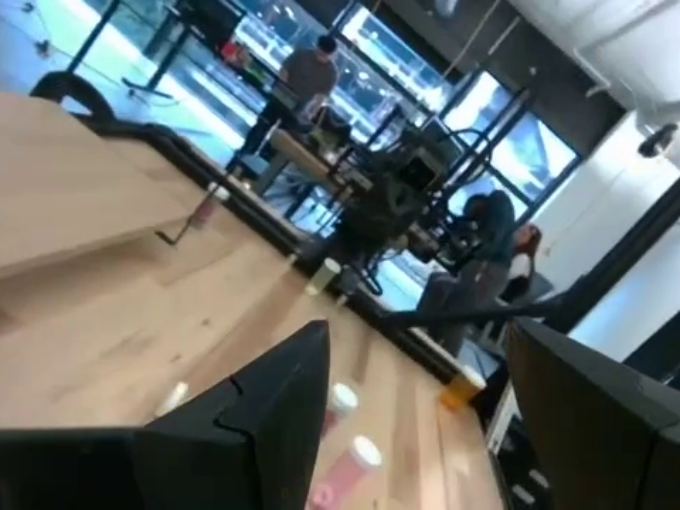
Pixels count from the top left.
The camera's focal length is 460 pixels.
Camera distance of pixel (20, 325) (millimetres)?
316
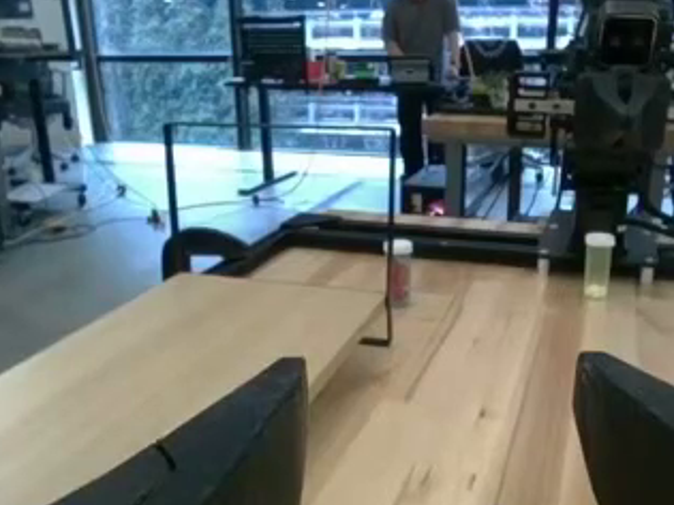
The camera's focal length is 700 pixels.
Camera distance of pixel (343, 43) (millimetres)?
4575
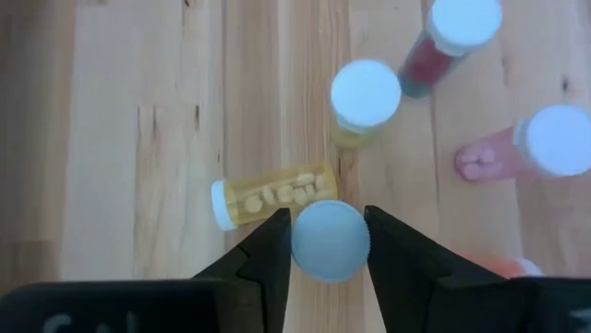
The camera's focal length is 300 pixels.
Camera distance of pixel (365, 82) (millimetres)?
113
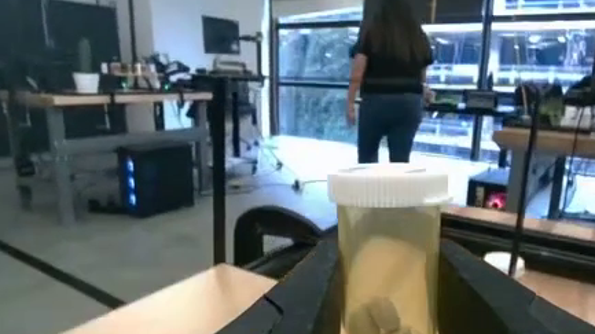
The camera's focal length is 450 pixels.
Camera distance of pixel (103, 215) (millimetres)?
3188
